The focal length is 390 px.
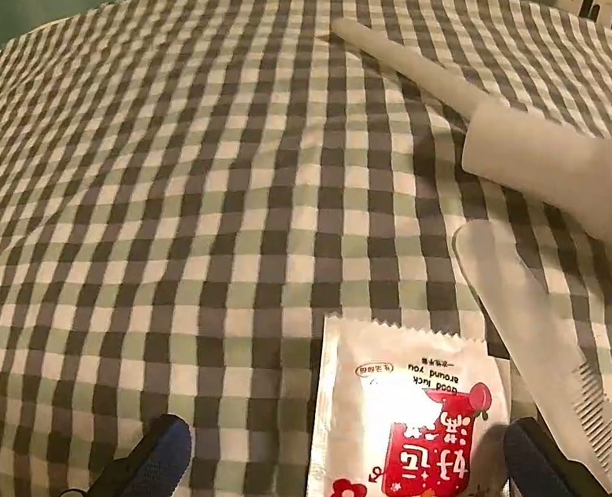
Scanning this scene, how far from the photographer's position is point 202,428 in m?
0.101

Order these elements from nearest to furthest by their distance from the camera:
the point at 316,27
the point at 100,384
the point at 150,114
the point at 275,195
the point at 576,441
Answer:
the point at 576,441, the point at 100,384, the point at 275,195, the point at 150,114, the point at 316,27

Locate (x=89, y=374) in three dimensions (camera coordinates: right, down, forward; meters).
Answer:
(-0.076, 0.040, 0.113)

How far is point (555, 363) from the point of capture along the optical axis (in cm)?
10.1

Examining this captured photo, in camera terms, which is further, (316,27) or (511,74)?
(316,27)

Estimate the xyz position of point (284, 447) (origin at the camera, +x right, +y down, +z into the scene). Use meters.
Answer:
(-0.007, 0.055, 0.097)

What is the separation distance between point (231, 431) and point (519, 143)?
133 mm

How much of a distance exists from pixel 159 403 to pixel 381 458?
2.71 inches

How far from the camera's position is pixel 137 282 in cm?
13.1

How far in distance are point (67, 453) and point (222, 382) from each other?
63 mm

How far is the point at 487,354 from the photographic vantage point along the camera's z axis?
10.5 centimetres

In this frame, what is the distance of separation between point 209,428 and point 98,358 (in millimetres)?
49

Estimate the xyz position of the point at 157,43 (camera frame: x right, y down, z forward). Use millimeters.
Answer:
(-104, -144, 225)

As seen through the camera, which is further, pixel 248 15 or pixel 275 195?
pixel 248 15

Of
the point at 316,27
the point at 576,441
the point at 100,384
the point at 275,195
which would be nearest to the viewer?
the point at 576,441

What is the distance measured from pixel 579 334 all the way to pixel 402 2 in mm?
249

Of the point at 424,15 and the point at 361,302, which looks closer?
the point at 361,302

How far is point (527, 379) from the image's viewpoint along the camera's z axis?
0.326 feet

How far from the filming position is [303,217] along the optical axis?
0.454ft

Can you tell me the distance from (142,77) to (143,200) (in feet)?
0.349

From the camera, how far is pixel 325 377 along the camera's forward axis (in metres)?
0.102

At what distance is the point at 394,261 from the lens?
12.6 centimetres

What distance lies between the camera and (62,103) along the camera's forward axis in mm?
209
